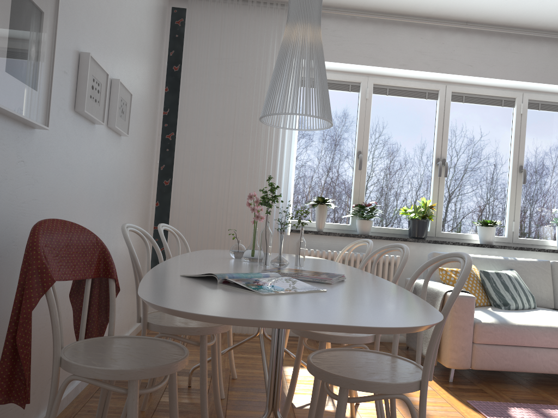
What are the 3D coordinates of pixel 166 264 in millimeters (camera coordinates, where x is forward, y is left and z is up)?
(1912, 445, -188)

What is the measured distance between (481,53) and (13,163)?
4.09 meters

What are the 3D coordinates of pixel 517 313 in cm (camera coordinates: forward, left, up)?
(346, -170, -69)

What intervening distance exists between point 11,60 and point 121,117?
4.31 ft

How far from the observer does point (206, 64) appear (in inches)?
163

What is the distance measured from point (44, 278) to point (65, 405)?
122 cm

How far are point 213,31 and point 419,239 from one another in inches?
101

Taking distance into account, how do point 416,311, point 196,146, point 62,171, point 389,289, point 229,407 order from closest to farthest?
1. point 416,311
2. point 389,289
3. point 62,171
4. point 229,407
5. point 196,146

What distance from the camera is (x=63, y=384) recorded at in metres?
1.42

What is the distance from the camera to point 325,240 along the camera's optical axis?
4.28 meters

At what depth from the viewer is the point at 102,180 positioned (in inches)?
107

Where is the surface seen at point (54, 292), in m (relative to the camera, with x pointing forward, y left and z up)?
(1.53, 0.71, -0.24)

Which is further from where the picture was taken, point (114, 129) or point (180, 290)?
point (114, 129)

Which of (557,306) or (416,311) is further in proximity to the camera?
(557,306)

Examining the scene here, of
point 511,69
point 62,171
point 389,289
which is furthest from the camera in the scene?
point 511,69

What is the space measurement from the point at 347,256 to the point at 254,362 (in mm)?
1016

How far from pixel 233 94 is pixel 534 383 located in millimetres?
3196

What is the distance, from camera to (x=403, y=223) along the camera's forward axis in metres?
4.59

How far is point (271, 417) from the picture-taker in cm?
241

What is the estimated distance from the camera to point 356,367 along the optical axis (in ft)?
5.29

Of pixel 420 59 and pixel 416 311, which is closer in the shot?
pixel 416 311

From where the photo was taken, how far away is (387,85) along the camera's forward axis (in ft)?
15.0

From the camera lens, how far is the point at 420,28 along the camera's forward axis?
4.36m
